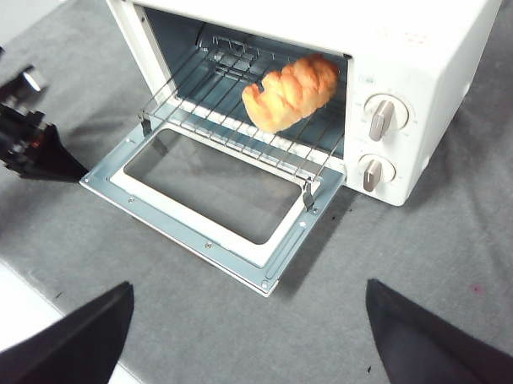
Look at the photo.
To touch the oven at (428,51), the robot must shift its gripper 12.7 cm to the right, 7.3 cm up and 18.9 cm forward.
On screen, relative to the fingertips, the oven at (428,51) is higher.
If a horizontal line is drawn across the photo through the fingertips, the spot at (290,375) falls below it.
